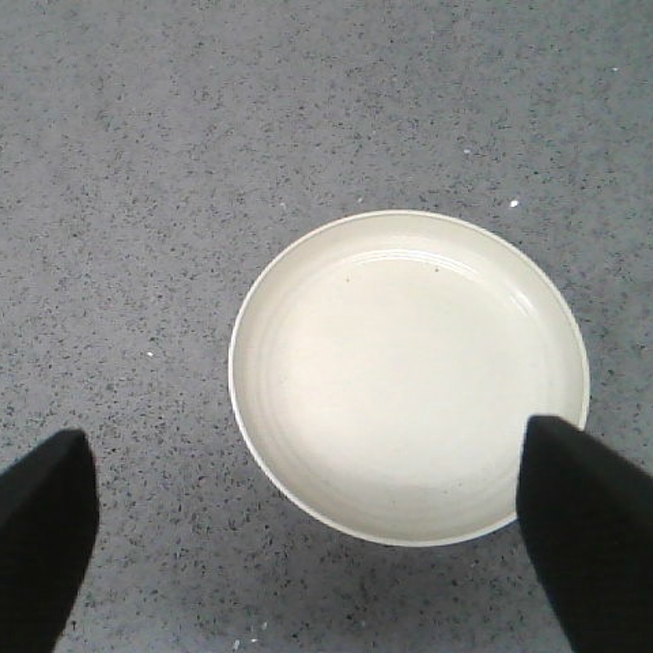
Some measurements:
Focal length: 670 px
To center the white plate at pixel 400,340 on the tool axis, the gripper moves 60 millimetres to the right and 95 millimetres down.
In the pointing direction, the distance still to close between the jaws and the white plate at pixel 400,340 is 252 millimetres.
